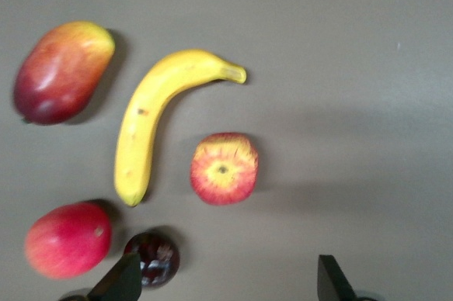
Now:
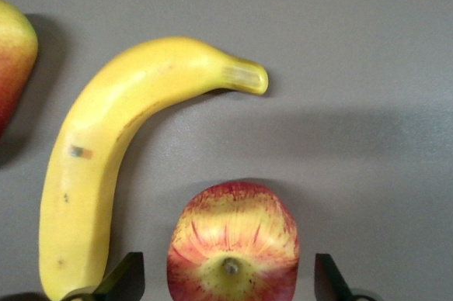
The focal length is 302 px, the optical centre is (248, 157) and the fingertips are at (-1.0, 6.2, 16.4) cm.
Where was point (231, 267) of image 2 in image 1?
[222, 170]
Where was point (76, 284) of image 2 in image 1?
[136, 185]
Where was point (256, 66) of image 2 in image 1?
[239, 68]
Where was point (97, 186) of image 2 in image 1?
[150, 131]
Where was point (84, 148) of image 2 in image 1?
[144, 110]
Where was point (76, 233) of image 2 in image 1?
[137, 156]
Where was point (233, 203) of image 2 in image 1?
[224, 140]
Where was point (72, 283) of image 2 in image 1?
[134, 185]
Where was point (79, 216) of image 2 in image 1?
[140, 147]
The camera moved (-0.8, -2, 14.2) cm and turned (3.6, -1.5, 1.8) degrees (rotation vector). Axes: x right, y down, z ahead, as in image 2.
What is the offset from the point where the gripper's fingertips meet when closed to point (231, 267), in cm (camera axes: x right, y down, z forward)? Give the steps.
In image 1: (222, 170)
Lens distortion: small
With the camera's turn undone = (222, 170) rotated by (-3.6, 1.5, -1.8) degrees = (231, 190)
Parallax in y = 190 - 267 = -77 px
Pixels from centre = 190 - 157 = 33 px
Depth = (focal length × move down - pixels from centre × move ahead) / parallax = (302 × (-2) - 33 × 14.2) / (-77) = (-604 - 468.6) / (-77) = -1072.6 / (-77) = 13.9 cm
Right of the camera = (x - centre x) × depth / focal length = (231 - 248) × 13.9 / 302 = -0.8 cm
Down from the camera = (y - centre y) × depth / focal length = (267 - 157) × 13.9 / 302 = 5.1 cm
From the fingertips = (right, down, depth) - fingertips = (-0.8, 5.1, 13.9) - (-1.0, 6.2, 16.4) = (0.2, -1.1, -2.5) cm
Between the fingers? maybe
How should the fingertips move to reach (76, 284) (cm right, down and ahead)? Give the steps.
In image 1: (136, 185)
Lens distortion: small
With the camera's turn undone = (136, 185) rotated by (-3.6, 1.5, -1.8) degrees = (145, 207)
Parallax in y = 207 - 284 = -77 px
Pixels from centre = 207 - 157 = 50 px
Depth = (focal length × move down - pixels from centre × move ahead) / parallax = (302 × (-2) - 50 × 14.2) / (-77) = (-604 - 710) / (-77) = -1314 / (-77) = 17.1 cm
Right of the camera = (x - centre x) × depth / focal length = (76 - 248) × 17.1 / 302 = -9.7 cm
Down from the camera = (y - centre y) × depth / focal length = (284 - 157) × 17.1 / 302 = 7.2 cm
From the fingertips = (right, down, depth) - fingertips = (-9.7, 7.2, 17.1) - (-1.0, 6.2, 16.4) = (-8.7, 1.0, 0.7) cm
Between the fingers? no
